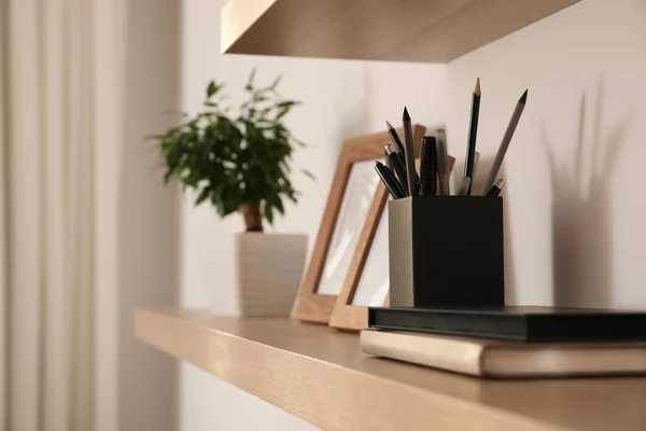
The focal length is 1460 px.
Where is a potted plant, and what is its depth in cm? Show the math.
Pixel: (246, 186)
Edge pixels: (213, 81), (278, 314)
Span in pixels = sqrt((278 - 213)^2 + (314 - 81)^2) = 242 px
Actual span: about 30.5 cm
Distance from the camera = focal length * actual span / span in pixels = 1460 * 30.5 / 242 = 184.0 cm
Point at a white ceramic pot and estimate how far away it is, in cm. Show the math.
Pixel: (267, 274)
Edge pixels: (250, 316), (283, 234)
Span in pixels = sqrt((283 - 250)^2 + (316 - 234)^2) = 88 px
Actual span: about 10.9 cm
Distance from the camera = focal length * actual span / span in pixels = 1460 * 10.9 / 88 = 180.8 cm
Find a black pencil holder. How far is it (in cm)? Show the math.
Pixel: (446, 251)
Edge pixels: (390, 249), (503, 254)
Span in pixels = sqrt((503 - 390)^2 + (254 - 249)^2) = 113 px
Actual span: about 9.3 cm
Distance from the camera = focal length * actual span / span in pixels = 1460 * 9.3 / 113 = 120.2 cm
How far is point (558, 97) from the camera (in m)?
1.261
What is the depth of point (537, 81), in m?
1.296
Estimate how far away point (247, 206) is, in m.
1.863
